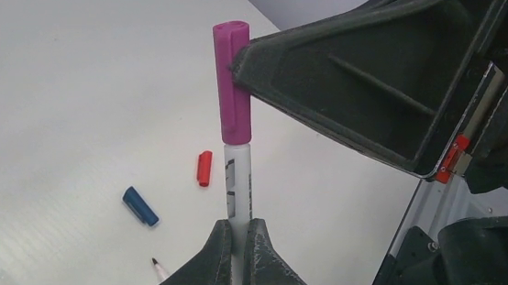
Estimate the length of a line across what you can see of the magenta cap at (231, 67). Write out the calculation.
True span ≈ 4.2 cm
Edge pixels: (230, 21), (233, 144)
Apparent span = √((233 − 230)² + (144 − 21)²) = 123 px
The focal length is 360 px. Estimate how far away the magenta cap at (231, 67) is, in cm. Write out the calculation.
Depth = focal length × true span / apparent span = 360 × 4.2 / 123 = 12.3 cm
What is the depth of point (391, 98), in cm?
13.7
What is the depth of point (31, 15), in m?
0.400
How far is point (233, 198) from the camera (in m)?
0.135
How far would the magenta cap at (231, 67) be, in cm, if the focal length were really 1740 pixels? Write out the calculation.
Depth = focal length × true span / apparent span = 1740 × 4.2 / 123 = 59.4 cm
